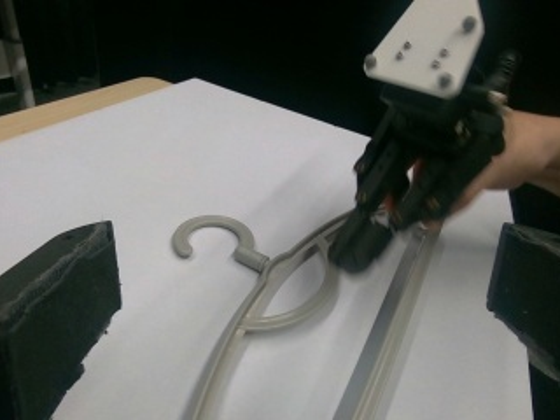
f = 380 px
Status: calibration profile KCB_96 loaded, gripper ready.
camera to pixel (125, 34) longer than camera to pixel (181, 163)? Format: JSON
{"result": true}
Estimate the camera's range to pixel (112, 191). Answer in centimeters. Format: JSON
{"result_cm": 35.1}
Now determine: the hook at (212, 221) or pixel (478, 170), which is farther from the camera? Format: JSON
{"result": "hook at (212, 221)"}
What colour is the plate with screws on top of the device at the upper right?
White
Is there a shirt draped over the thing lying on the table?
No, there's no shirt.
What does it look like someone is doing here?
Someone seems to be using a hand-held gripper to handle a plastic clothes hanger on a table.
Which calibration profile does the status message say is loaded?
KCB_96
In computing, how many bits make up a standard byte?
Eight bits
